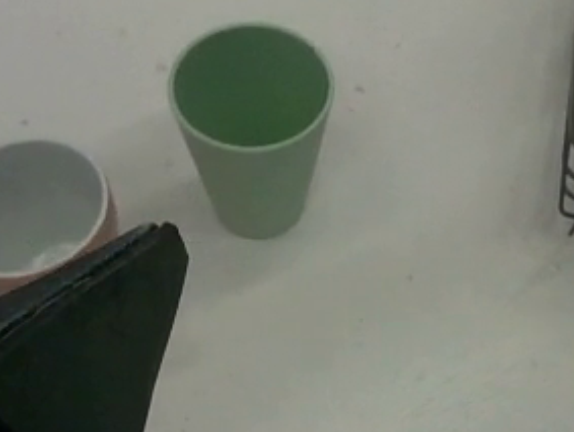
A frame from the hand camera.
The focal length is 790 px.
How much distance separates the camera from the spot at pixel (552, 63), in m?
~0.597 meters
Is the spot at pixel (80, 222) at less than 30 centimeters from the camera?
No
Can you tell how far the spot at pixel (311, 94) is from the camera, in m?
~0.462 meters
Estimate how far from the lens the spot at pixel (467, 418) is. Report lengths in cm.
~47.0 centimeters
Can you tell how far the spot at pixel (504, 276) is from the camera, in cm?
~51.3 centimeters
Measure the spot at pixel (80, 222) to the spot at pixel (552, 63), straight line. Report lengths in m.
~0.364 meters
